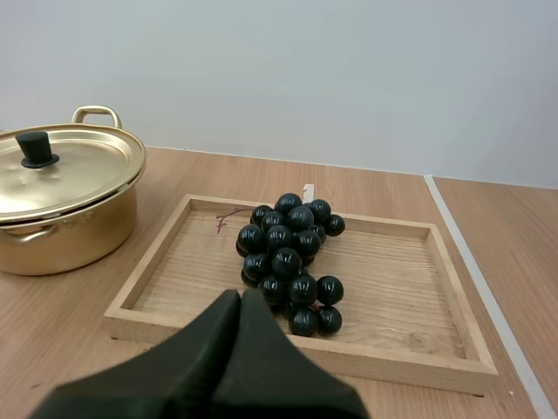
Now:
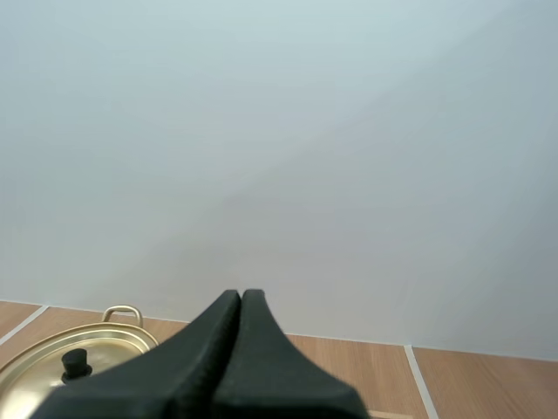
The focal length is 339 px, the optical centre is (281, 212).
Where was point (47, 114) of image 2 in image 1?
out of view
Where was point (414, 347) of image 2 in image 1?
[435, 177]
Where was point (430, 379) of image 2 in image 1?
[452, 202]
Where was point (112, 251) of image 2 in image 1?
[80, 57]
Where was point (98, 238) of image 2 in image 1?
[60, 38]
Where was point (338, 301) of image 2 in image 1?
[354, 120]
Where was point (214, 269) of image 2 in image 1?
[206, 79]
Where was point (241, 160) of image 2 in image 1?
out of view
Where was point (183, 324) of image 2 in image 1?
[174, 151]
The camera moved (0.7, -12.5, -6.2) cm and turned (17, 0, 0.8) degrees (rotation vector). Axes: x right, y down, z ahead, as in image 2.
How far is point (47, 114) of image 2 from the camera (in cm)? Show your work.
Match in image 1: out of view, so can't triangulate
Depth ≈ 47.6 cm
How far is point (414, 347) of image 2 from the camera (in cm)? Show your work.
Match in image 1: (435, 177)
Lens distortion: small
Without the rotation = (435, 177) rotated by (-17, 0, -0.8) degrees = (437, 276)
Disparity in y = 276 − 347 = -71 px
Pixels from centre = 276 − 212 = 64 px
Depth = (focal length × move down − pixels from centre × move ahead) / disparity = (339 × (-12.5) − 64 × (-6.2)) / (-71) = (-4237.5 − (-396.8)) / (-71) = -3840.7 / (-71) = 54.1 cm
